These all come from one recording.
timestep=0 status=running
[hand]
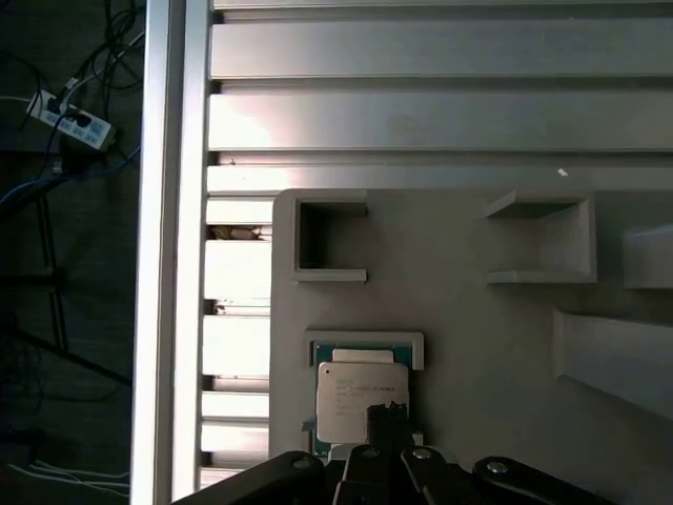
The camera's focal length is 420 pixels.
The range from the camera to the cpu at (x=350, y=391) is 0.196 m.
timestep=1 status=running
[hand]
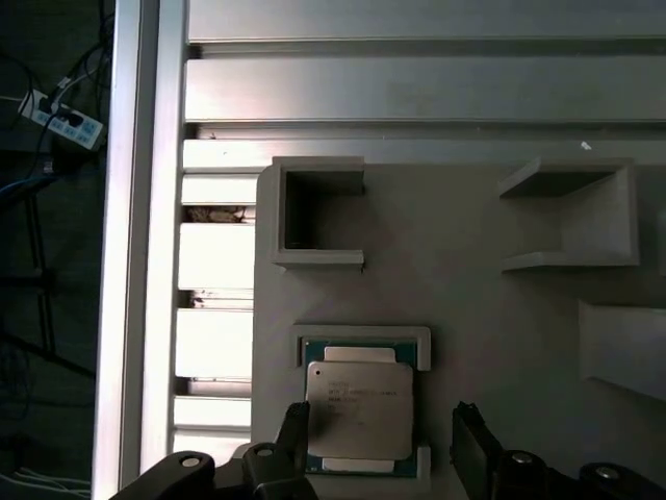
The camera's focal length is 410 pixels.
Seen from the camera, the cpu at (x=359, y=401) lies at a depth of 0.165 m.
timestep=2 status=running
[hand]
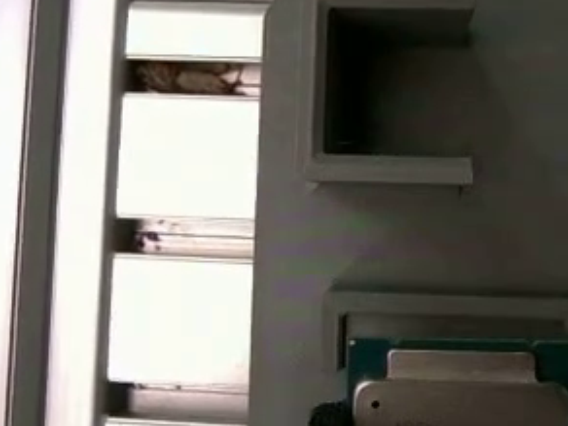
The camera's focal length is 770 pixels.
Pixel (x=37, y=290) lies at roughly 0.205 m from the camera.
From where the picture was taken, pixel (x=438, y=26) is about 0.158 m away.
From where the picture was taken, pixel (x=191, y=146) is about 0.197 m away.
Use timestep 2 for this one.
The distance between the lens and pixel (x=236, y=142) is 0.195 m.
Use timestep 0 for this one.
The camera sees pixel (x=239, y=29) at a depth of 0.228 m.
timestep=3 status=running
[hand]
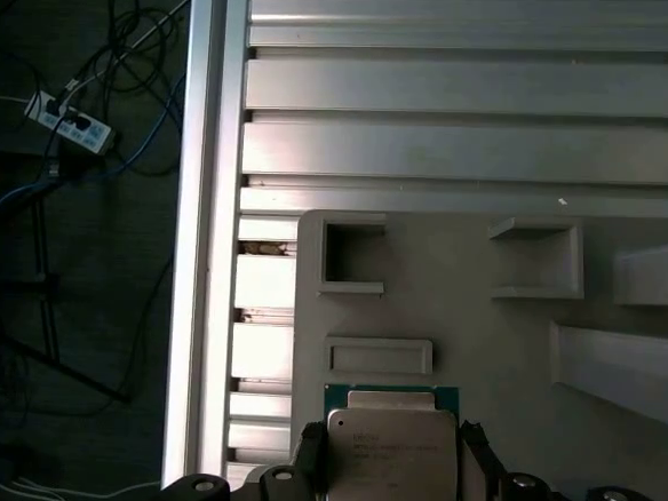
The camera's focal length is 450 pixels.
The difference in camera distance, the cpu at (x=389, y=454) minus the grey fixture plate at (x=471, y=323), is -0.103 m.
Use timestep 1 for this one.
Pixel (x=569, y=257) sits 0.140 m from the camera.
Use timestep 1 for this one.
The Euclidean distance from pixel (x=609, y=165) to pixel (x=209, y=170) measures 0.165 m.
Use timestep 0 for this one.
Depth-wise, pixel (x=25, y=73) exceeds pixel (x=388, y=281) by 0.891 m.
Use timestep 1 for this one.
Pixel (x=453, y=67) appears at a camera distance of 0.191 m.
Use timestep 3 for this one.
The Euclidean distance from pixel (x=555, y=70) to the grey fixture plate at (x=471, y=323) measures 0.156 m.
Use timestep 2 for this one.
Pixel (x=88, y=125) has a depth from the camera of 0.200 m.
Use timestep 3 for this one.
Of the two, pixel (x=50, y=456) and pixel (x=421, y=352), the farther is pixel (x=50, y=456).
